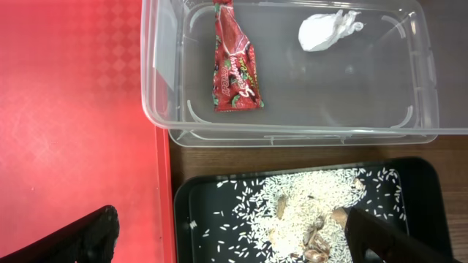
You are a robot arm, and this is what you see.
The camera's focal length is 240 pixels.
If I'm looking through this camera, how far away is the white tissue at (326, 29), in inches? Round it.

10

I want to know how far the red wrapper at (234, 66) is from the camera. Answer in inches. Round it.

11

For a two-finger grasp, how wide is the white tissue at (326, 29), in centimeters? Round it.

3

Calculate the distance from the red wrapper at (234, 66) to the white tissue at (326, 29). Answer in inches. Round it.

4

